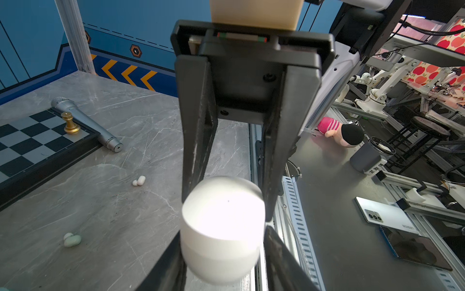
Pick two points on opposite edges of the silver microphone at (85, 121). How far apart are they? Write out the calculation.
True span ≈ 23.1 cm
Edge pixels: (54, 99), (122, 147)
Span in pixels = sqrt((122 - 54)^2 + (147 - 99)^2) = 83 px
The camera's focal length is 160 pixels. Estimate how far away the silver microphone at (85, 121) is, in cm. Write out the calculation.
Distance from the camera = focal length * true span / span in pixels = 160 * 23.1 / 83 = 44.5 cm
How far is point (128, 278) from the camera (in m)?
0.26
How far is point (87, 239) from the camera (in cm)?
28.5
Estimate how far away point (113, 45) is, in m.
0.65
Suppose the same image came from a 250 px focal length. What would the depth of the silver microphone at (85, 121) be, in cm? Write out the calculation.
Distance from the camera = focal length * true span / span in pixels = 250 * 23.1 / 83 = 69.6 cm
